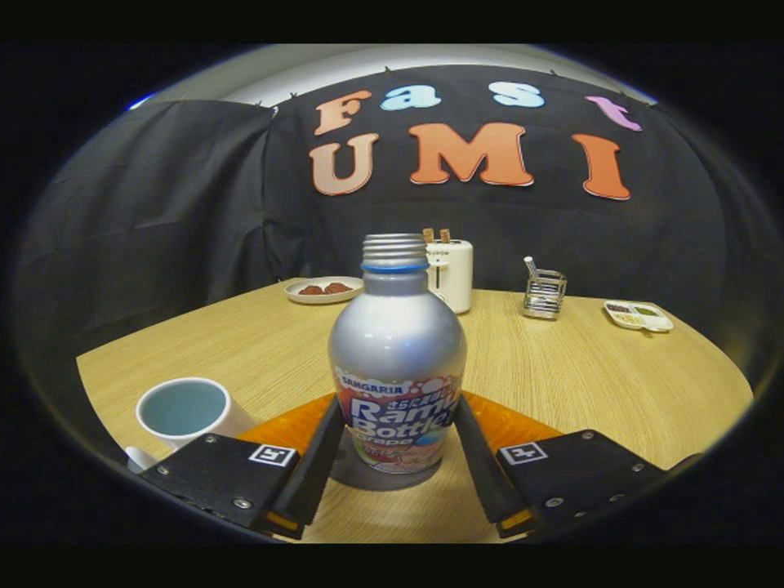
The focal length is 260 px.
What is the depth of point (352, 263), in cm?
94.7
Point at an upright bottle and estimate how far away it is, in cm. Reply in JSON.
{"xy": [397, 352], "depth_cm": 10.1}
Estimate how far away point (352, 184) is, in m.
0.85
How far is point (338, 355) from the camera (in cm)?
11.3
